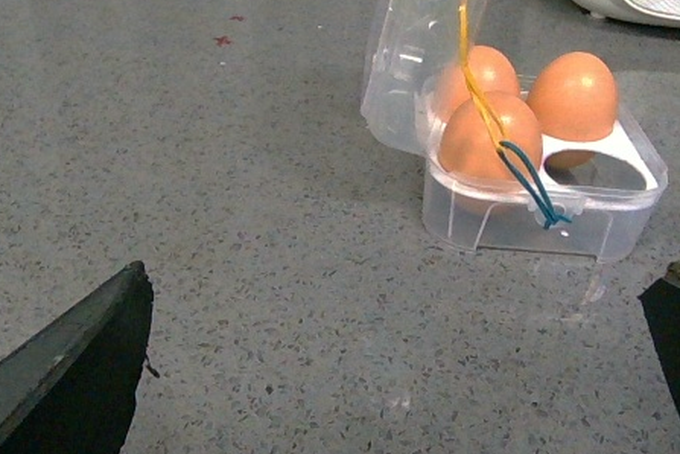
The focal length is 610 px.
How much left-right adjustment before the fingers are lined up with the box near (545,194), in millimetres? Roughly is fine. Reply in plain English.

68 millimetres right, approximately.

Tell me how much farther the gripper must advance to line up with the box near (545,194). Report lengths in millimetres. Roughly is fine. Reply in plain English.

Close to 115 millimetres.

